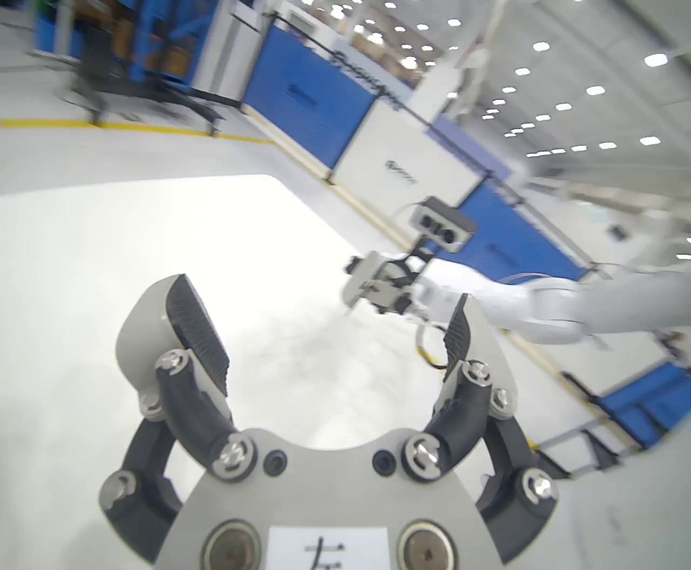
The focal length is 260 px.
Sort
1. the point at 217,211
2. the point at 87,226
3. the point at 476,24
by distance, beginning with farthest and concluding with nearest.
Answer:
the point at 476,24 > the point at 217,211 > the point at 87,226

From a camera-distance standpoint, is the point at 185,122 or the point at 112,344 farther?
the point at 185,122

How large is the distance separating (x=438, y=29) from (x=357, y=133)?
324.3cm

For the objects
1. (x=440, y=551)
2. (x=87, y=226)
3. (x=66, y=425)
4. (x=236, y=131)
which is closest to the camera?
(x=440, y=551)

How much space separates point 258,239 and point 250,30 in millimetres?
3416

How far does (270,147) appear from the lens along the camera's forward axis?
295.2 cm

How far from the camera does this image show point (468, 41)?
152.95 inches

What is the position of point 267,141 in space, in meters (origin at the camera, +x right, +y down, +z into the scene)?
(-0.830, -1.746, 3.053)

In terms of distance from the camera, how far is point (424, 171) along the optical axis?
2927 millimetres

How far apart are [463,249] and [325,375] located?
3.15 meters

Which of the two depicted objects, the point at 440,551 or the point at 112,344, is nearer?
the point at 440,551

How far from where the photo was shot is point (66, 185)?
44.71 inches

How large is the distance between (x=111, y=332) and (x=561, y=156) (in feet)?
23.25

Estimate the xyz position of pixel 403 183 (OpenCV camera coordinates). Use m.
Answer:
(0.802, -1.224, 3.058)

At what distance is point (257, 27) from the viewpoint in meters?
2.60

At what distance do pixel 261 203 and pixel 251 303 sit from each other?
0.31m

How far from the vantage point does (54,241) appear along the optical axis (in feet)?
0.93

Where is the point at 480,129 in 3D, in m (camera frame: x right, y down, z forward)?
(3.039, -3.307, 5.252)

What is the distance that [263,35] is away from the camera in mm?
2705

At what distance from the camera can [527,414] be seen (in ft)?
7.15

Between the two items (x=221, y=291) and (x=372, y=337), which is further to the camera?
(x=372, y=337)

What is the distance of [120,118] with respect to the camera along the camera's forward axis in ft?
5.61

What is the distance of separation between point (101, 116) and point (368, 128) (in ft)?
7.98
